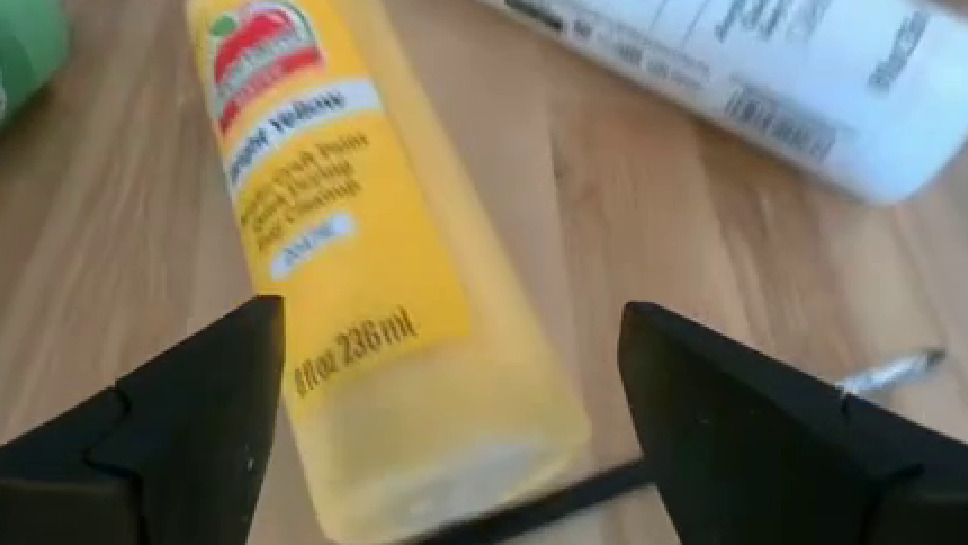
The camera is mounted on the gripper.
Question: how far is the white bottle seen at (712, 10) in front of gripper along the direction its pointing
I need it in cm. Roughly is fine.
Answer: 10 cm.

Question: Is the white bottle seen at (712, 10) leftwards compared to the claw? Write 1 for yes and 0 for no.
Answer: 0

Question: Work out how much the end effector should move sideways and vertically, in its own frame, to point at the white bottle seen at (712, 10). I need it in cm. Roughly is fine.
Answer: Right 7 cm, then up 4 cm.

